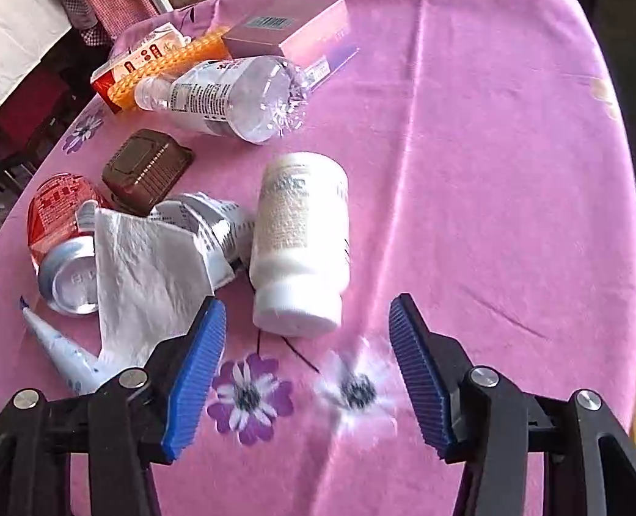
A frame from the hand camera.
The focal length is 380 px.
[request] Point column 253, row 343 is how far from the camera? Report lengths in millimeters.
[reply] 193 millimeters from the camera.
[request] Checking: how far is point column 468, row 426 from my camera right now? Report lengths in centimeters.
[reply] Its depth is about 7.0 centimeters.
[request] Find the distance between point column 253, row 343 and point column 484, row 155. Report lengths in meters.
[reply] Somewhere around 0.171 meters.
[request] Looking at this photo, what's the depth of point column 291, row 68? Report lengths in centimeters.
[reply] Depth: 22.1 centimeters.
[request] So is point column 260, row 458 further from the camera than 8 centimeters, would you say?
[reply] yes
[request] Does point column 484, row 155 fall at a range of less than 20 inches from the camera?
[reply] yes
